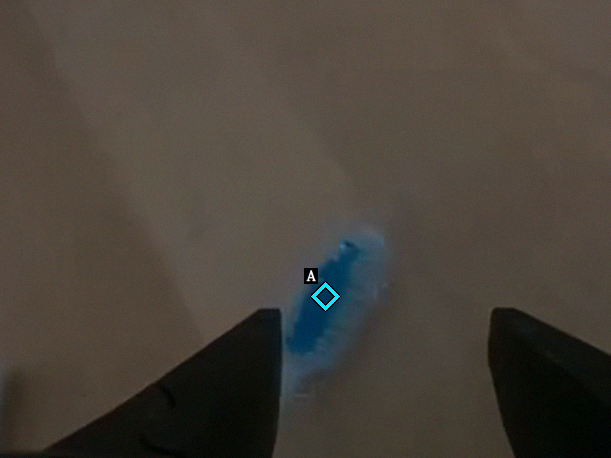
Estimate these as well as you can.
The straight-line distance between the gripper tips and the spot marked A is 0.020 m.
